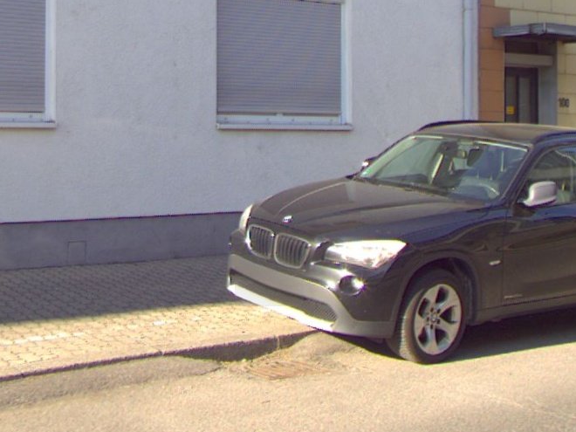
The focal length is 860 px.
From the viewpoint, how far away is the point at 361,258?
6.15 meters

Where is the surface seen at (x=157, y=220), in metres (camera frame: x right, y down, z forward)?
(-1.38, 0.05, 9.02)

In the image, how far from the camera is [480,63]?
1202 cm

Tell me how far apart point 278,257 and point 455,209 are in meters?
1.34

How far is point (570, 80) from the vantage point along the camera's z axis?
13.2m

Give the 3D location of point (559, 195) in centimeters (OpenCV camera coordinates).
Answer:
(240, -22, 850)

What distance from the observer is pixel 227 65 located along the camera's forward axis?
9.52 m

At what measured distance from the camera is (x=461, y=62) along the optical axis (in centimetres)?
1168

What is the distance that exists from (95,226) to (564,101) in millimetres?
7658

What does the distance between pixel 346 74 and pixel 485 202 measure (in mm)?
3034

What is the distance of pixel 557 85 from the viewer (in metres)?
13.1

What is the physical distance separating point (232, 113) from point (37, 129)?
235 cm

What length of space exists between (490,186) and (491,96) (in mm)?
3461

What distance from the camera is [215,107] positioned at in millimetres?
9478

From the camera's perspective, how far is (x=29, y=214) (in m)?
8.05

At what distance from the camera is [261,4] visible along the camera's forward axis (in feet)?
32.1

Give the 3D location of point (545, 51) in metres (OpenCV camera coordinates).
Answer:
(3.57, -2.28, 13.02)
